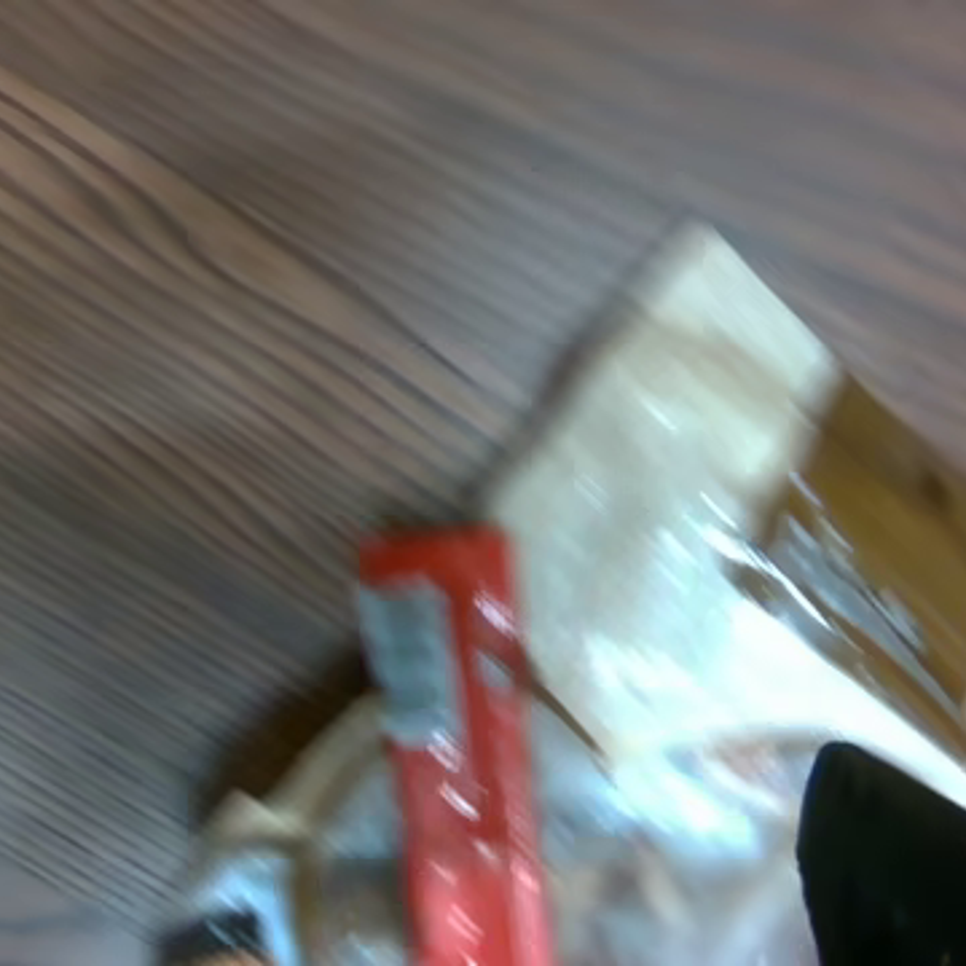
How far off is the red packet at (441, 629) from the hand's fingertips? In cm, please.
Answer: 9.0
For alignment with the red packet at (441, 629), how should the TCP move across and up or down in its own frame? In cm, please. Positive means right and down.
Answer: (1.7, 3.6)
